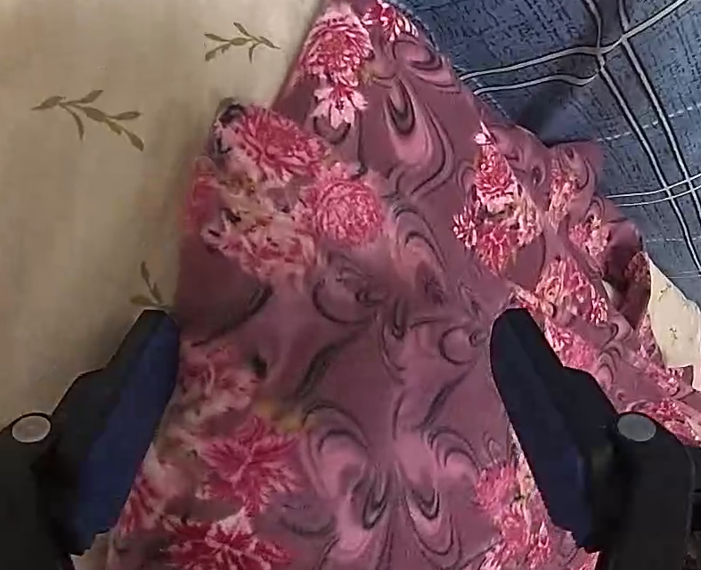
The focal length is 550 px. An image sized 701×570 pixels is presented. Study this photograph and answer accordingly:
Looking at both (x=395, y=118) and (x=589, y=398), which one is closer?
(x=589, y=398)

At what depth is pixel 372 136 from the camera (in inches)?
5.93

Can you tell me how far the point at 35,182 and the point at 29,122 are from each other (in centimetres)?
1.3

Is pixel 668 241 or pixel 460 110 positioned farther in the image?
pixel 668 241

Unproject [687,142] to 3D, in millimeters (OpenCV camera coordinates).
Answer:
(189, -71, 257)

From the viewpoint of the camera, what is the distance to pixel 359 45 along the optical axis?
5.93 inches

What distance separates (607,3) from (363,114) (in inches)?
4.53

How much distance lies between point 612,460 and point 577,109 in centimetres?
20.9

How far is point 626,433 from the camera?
0.077 m

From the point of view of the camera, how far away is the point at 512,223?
0.632ft

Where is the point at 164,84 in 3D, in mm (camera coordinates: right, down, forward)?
(-45, -47, 120)

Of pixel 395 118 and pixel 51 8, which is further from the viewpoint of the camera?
pixel 395 118

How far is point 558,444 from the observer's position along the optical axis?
0.281ft

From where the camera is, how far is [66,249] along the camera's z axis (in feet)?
0.354

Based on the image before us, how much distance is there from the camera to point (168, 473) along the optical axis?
110 millimetres

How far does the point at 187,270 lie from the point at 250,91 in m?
0.052

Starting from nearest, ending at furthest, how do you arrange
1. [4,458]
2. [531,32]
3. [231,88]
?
[4,458]
[231,88]
[531,32]

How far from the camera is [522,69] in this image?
0.714 ft

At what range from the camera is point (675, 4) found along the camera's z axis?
0.557 feet

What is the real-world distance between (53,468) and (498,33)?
209 mm

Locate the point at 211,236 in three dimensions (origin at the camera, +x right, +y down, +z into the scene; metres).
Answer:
(-0.031, -0.010, 0.121)

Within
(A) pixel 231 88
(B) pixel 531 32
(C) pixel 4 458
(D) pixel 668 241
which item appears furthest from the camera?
(D) pixel 668 241

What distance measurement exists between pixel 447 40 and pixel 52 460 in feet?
0.677
